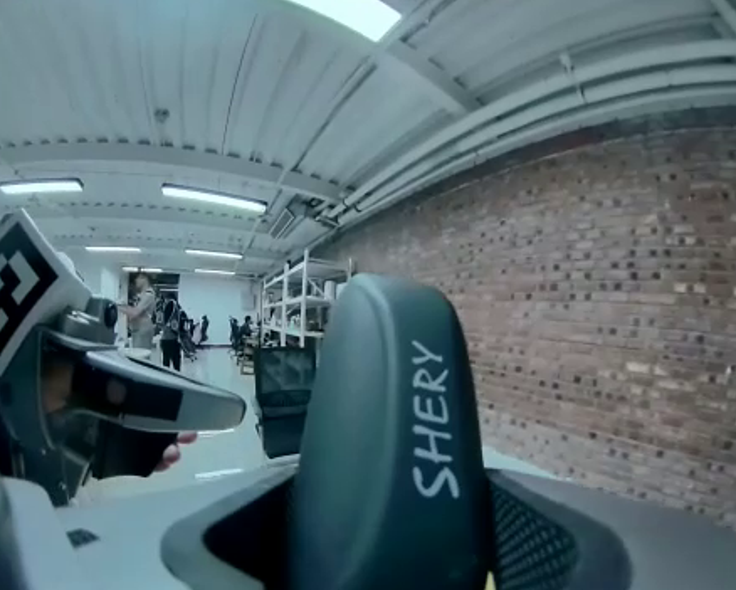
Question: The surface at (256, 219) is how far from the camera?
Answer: approx. 3.855 meters

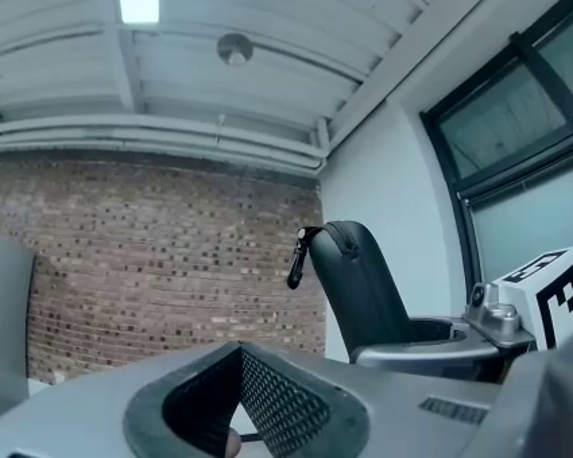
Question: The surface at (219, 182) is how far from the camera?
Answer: approx. 1.745 meters

